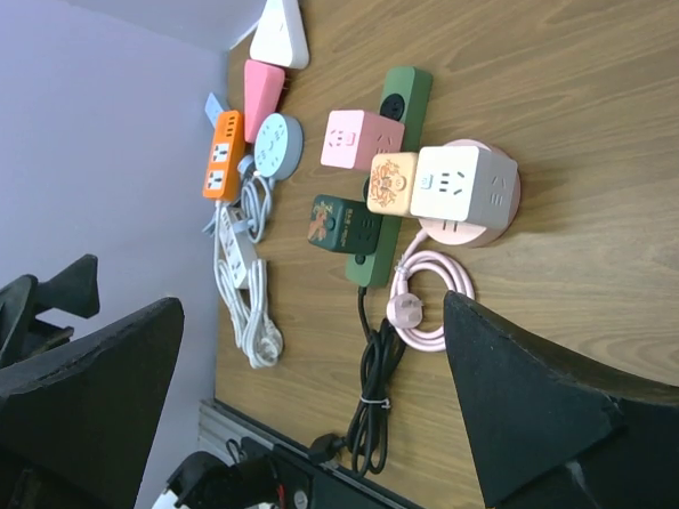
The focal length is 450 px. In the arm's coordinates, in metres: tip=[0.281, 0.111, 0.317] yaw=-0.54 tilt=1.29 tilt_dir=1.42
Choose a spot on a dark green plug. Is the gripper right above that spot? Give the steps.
Dark green plug: at (344, 227)
Spot straight below the gripper: (644, 322)
Gap right in the picture ≈ -0.223 m
Gap up in the picture ≈ 0.106 m
Picture right, in the arm's axes = (cos(yaw), sin(yaw)) = (cos(-0.54), sin(-0.54)) = (0.858, -0.514)
Picture up, in the arm's axes = (-sin(yaw), cos(yaw)) = (0.514, 0.858)
Move = gap right × picture right + gap up × picture up = -0.223 × (0.858, -0.514) + 0.106 × (0.514, 0.858) = (-0.137, 0.206) m
Target = tip + move = (0.281, 0.111) + (-0.137, 0.206) = (0.144, 0.317) m
Distance to move = √((-0.137)² + 0.206²) = 0.247 m
Lined up (within 0.02 m)? 0.247 ≥ 0.02, so no
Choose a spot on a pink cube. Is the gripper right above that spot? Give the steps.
Pink cube: at (356, 134)
Spot straight below the gripper: (644, 322)
Gap right in the picture ≈ -0.187 m
Gap up in the picture ≈ 0.192 m
Picture right, in the arm's axes = (cos(yaw), sin(yaw)) = (cos(-0.54), sin(-0.54)) = (0.858, -0.514)
Picture up, in the arm's axes = (-sin(yaw), cos(yaw)) = (0.514, 0.858)
Move = gap right × picture right + gap up × picture up = -0.187 × (0.858, -0.514) + 0.192 × (0.514, 0.858) = (-0.062, 0.261) m
Target = tip + move = (0.281, 0.111) + (-0.062, 0.261) = (0.219, 0.372) m
Distance to move = √((-0.062)² + 0.261²) = 0.268 m
Lined up (within 0.02 m)? 0.268 ≥ 0.02, so no
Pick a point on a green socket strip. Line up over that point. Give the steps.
Green socket strip: at (407, 87)
Spot straight below the gripper: (644, 322)
Gap right in the picture ≈ -0.167 m
Gap up in the picture ≈ 0.255 m
Picture right, in the arm's axes = (cos(yaw), sin(yaw)) = (cos(-0.54), sin(-0.54)) = (0.858, -0.514)
Picture up, in the arm's axes = (-sin(yaw), cos(yaw)) = (0.514, 0.858)
Move = gap right × picture right + gap up × picture up = -0.167 × (0.858, -0.514) + 0.255 × (0.514, 0.858) = (-0.012, 0.305) m
Target = tip + move = (0.281, 0.111) + (-0.012, 0.305) = (0.269, 0.416) m
Distance to move = √((-0.012)² + 0.305²) = 0.305 m
Lined up before moving (within 0.02 m)? 0.305 ≥ 0.02, so no
